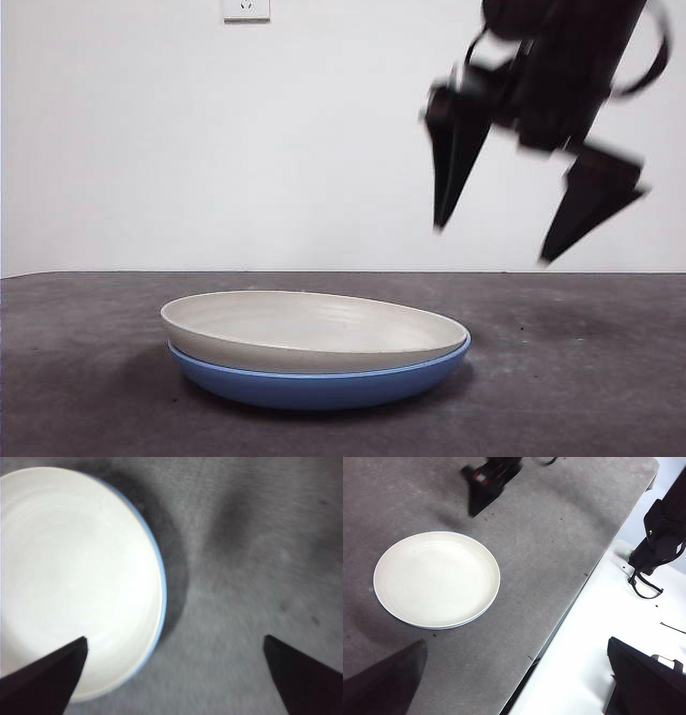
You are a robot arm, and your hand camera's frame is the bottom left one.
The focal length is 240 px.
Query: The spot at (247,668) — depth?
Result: Maybe 201 mm.
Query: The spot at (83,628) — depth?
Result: Maybe 229 mm.
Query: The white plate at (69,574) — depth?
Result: Maybe 225 mm.
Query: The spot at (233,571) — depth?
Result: Maybe 192 mm.
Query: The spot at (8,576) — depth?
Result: Maybe 246 mm.
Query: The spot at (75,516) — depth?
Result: Maybe 213 mm.
